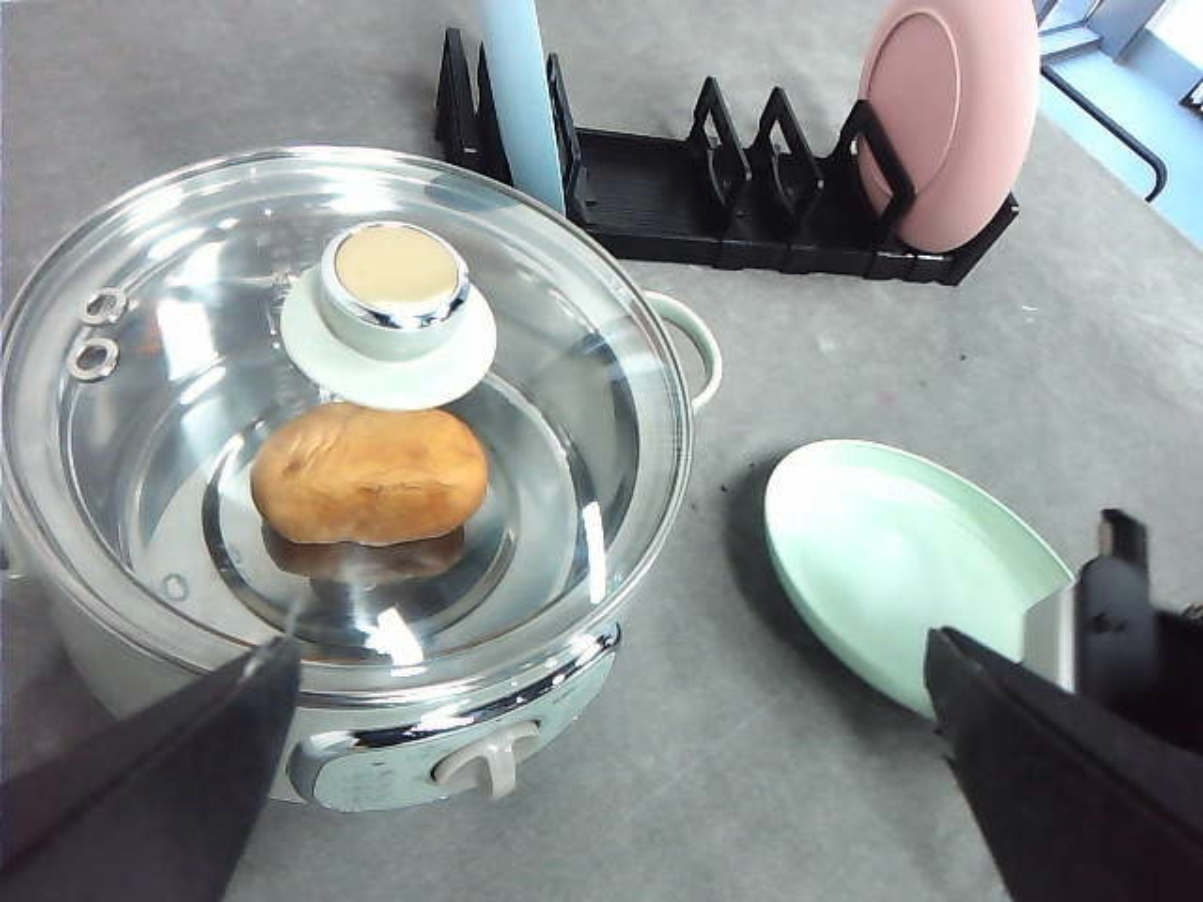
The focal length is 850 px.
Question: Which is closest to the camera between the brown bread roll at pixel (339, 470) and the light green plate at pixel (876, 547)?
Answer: the brown bread roll

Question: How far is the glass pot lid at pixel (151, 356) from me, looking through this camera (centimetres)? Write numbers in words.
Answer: thirty-three centimetres

